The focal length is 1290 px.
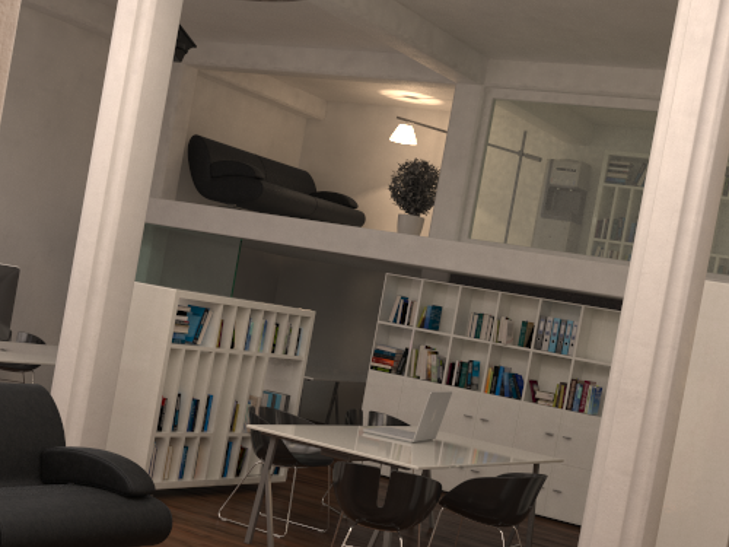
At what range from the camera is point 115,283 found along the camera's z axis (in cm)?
1076

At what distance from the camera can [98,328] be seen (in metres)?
10.7

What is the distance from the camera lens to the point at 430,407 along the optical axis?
1138cm

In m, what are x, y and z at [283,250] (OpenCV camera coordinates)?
(-1.17, -0.33, 18.73)

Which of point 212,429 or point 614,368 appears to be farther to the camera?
point 212,429

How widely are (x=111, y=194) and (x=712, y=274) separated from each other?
286 inches

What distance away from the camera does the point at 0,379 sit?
1680 cm

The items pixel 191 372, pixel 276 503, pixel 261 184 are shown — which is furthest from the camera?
pixel 261 184

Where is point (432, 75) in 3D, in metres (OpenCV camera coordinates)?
(0.86, -2.51, 16.60)

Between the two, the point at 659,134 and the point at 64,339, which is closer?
the point at 659,134

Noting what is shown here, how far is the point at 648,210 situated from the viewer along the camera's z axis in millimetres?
8473

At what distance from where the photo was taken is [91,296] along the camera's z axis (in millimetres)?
10690

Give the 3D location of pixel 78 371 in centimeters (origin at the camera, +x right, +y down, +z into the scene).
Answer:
(-238, 81, 1067)

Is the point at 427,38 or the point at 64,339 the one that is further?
the point at 427,38

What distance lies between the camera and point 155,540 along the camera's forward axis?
26.9ft

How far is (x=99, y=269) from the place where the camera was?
10.7 metres

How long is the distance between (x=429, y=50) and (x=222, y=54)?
14.4 feet

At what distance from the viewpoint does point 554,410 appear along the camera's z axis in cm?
1482

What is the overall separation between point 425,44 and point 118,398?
5723 millimetres

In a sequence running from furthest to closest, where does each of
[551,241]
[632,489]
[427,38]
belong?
[551,241], [427,38], [632,489]

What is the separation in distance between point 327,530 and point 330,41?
299 inches

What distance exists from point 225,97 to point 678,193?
41.7 ft

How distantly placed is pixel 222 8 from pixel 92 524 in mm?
9612
